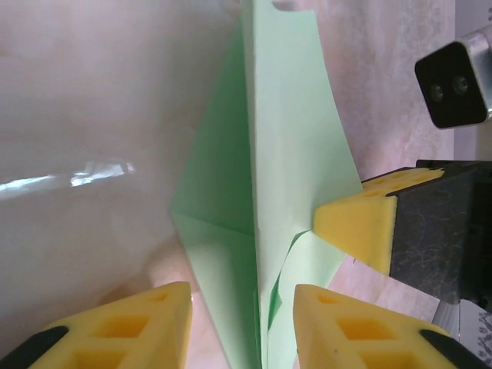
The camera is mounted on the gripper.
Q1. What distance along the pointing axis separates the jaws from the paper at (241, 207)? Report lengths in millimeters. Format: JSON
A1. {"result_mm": 40}

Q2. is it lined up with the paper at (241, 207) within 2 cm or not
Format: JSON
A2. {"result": true}

